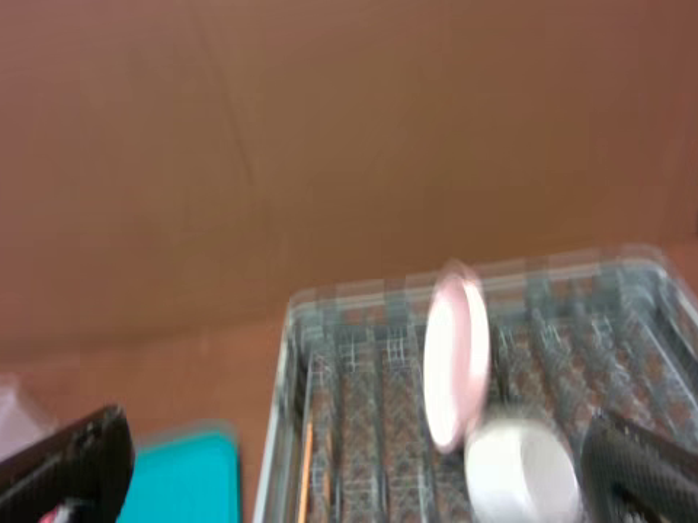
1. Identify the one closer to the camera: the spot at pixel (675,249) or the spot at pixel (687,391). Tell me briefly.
the spot at pixel (687,391)
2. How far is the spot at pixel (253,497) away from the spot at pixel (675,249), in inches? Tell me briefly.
roughly 28.0 in
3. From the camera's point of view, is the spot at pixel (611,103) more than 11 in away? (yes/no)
yes
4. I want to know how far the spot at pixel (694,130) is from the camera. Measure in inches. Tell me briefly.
Roughly 24.6 in.
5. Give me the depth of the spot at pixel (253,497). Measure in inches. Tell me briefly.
It's 22.1 in away.
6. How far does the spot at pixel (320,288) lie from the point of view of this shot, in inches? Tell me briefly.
Roughly 30.4 in from the viewpoint.
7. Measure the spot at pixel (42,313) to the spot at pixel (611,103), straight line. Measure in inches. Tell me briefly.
Just about 35.7 in.
